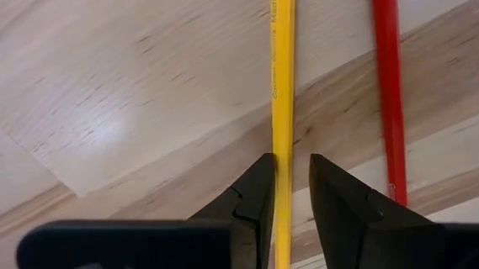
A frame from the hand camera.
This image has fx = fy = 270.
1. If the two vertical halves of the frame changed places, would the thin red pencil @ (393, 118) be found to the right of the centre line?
no
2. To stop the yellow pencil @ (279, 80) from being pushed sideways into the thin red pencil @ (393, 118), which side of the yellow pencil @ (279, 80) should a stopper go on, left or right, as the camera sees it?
right
